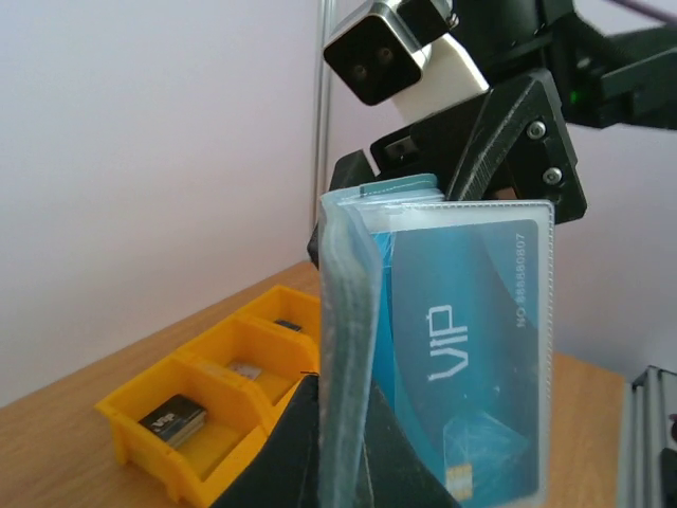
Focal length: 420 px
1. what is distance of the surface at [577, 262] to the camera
Around 73.2 centimeters.
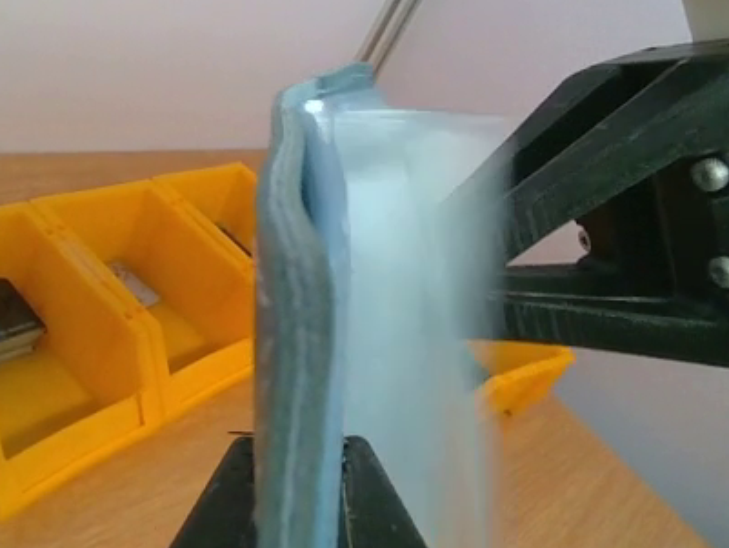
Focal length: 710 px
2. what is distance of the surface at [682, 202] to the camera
Around 15.8 centimeters.
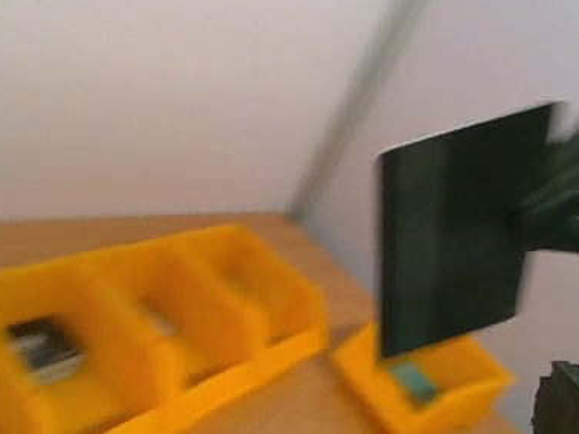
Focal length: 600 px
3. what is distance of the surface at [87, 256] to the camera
Around 54.1 centimeters.
